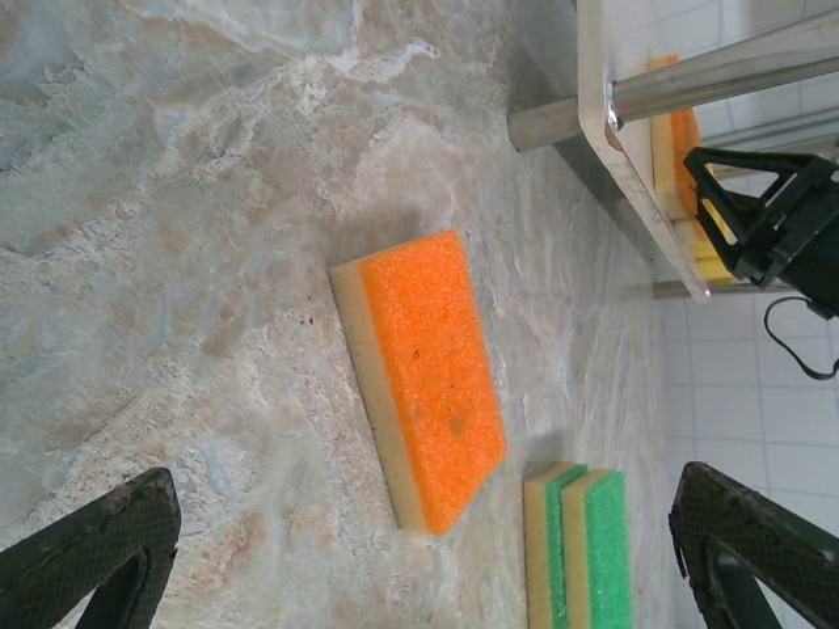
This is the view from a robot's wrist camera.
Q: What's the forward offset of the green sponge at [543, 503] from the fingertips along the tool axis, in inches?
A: 6.0
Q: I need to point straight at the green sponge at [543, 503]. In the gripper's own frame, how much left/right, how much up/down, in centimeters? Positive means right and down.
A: (7.4, 16.9)
